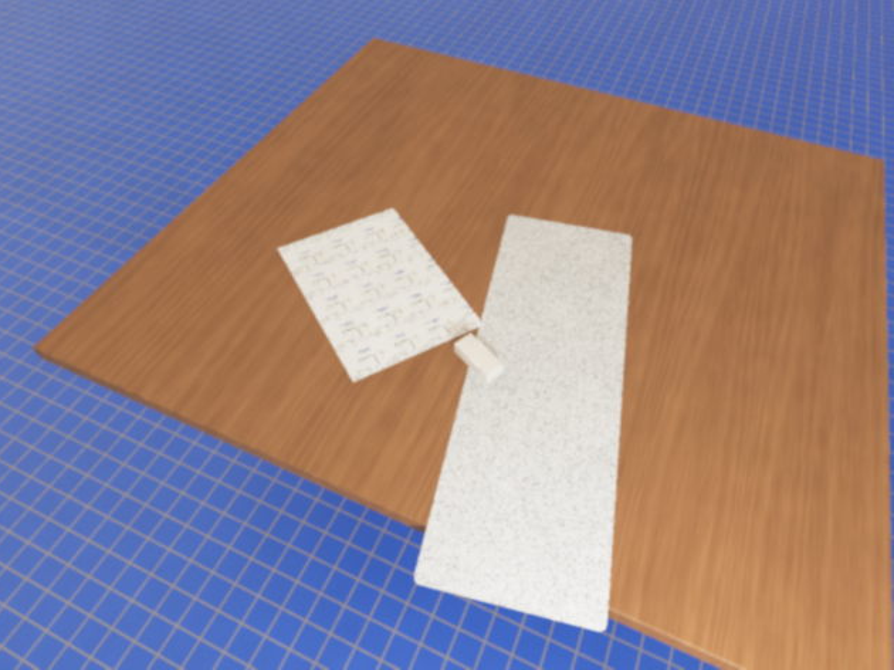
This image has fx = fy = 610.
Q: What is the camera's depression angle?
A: 52°
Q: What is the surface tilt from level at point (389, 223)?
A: 0°
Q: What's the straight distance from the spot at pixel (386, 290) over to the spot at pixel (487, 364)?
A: 21.2 cm
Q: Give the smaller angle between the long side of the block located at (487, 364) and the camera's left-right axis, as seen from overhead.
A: 51°
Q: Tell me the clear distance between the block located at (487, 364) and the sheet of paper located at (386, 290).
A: 1.7 cm
